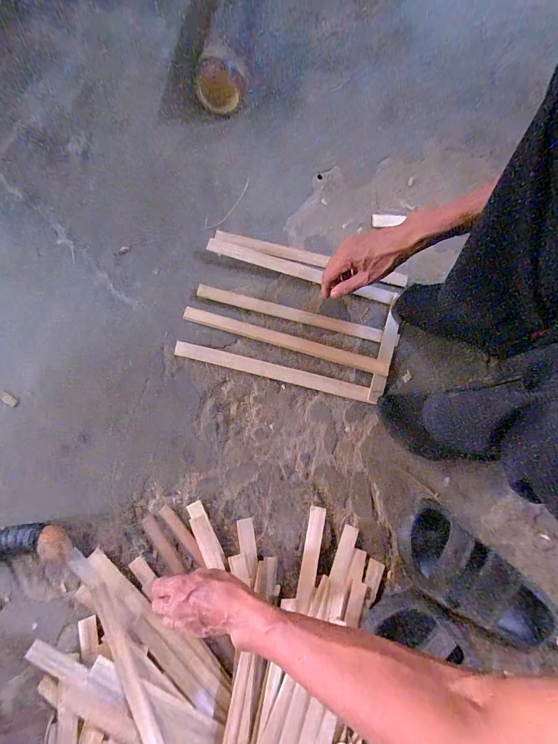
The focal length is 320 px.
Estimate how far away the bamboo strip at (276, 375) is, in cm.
51.1
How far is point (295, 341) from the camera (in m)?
0.512
